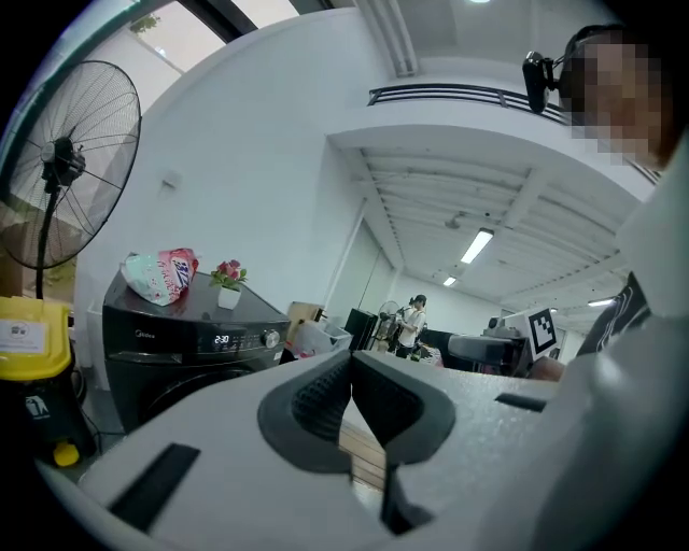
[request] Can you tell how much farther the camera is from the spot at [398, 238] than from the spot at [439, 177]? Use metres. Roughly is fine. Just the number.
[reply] 2.2
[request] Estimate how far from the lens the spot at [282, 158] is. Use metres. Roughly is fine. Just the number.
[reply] 1.1
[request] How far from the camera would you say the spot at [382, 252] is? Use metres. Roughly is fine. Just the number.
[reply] 4.1
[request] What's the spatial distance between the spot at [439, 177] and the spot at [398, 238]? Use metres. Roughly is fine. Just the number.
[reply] 2.2
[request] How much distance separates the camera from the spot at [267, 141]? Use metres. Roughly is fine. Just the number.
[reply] 0.9
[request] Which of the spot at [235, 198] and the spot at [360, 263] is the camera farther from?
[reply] spot at [360, 263]
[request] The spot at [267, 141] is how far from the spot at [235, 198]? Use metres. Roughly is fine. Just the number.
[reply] 0.5
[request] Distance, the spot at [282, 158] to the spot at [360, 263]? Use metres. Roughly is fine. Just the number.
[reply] 2.3
